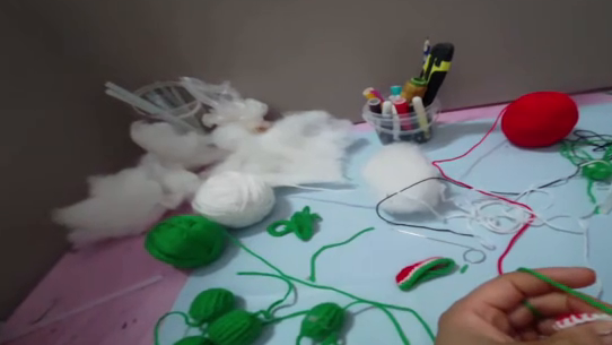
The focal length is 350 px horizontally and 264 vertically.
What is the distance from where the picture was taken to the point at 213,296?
11.73 inches

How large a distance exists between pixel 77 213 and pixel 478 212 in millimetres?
415

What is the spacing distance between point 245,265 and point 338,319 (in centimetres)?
12.7

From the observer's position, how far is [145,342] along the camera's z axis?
30.3 cm

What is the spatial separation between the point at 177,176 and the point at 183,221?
12.1 cm

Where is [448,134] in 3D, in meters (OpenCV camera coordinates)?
(0.200, -0.070, 0.470)

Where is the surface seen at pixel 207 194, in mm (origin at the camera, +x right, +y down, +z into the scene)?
(-92, 31, 379)

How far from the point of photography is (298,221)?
0.372 m

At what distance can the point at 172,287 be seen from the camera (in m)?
0.357

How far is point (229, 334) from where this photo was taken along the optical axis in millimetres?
263

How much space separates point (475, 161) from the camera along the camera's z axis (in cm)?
39.9

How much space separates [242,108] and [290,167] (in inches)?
5.25

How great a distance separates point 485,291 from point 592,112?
0.429 meters

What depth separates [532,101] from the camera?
37.5cm

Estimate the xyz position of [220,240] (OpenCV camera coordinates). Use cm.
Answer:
(-7.8, 9.0, 36.5)

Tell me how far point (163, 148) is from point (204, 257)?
0.203m

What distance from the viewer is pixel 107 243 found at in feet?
1.471

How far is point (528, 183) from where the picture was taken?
33.3cm
